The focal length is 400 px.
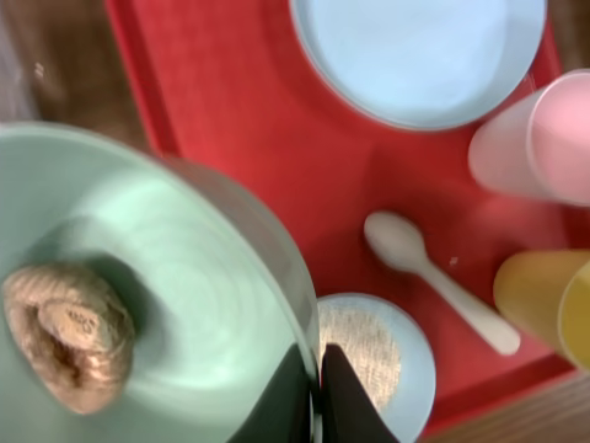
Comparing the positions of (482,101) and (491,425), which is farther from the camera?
(491,425)

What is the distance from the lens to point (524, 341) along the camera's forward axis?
0.999 feet

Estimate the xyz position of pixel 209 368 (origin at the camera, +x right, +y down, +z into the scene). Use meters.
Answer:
(-0.028, 0.049, 0.133)

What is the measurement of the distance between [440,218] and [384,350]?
0.346ft

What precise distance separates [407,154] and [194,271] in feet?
0.691

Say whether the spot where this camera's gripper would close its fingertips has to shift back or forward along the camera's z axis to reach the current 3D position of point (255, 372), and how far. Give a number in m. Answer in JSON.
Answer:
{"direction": "forward", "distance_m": 0.033}

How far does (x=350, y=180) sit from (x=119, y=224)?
0.627 ft

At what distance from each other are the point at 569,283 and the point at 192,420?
0.208m

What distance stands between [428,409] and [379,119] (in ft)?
0.661

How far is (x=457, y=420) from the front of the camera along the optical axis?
0.949ft

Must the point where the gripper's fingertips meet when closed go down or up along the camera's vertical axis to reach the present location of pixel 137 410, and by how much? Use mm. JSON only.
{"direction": "down", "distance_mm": 29}

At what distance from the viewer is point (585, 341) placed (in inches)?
9.01

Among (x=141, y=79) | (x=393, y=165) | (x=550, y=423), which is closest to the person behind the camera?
(x=141, y=79)

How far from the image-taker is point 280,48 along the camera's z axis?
27.9 centimetres

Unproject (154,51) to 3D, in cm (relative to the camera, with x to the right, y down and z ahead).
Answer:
(-9.4, -11.5, 27.3)

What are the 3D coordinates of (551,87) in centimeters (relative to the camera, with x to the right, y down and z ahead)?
(14.2, -7.4, 21.1)

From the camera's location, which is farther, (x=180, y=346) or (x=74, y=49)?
(x=74, y=49)

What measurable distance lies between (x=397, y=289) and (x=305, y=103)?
0.152 m

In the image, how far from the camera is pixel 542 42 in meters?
0.283

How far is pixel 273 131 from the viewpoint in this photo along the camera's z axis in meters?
0.282

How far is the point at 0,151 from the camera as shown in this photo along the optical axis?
100 mm

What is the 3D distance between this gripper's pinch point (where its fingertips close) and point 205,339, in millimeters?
50

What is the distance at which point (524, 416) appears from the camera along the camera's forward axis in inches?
12.26

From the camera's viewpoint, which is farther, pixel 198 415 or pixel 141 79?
pixel 141 79

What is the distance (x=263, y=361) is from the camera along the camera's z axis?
127 mm

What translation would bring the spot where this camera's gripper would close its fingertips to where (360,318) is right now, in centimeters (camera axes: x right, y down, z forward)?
(4.2, 3.4, 18.4)

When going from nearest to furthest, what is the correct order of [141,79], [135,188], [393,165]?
[135,188], [141,79], [393,165]
